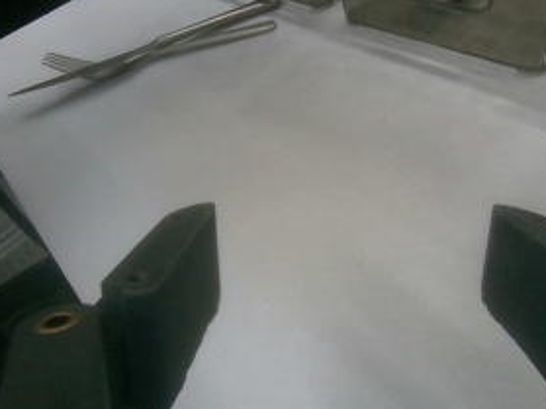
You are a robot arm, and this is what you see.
- what is distance of the surface at (x=94, y=243) to the camera
I need it in centimeters.
= 25.1
- Which of the surface at (x=53, y=331) or the surface at (x=386, y=179) is the shorter distance from the camera?
= surface at (x=53, y=331)
- distance from the surface at (x=94, y=243) to the surface at (x=386, y=179), in centimeters?
= 16.6
- Going by depth from the camera, is the surface at (x=361, y=214) the nearer one relative to the surface at (x=0, y=57)? Reply YES or NO.
= YES
- What's the extra depth of the surface at (x=141, y=40) beyond the surface at (x=51, y=141), in centimeters?
= 6.1
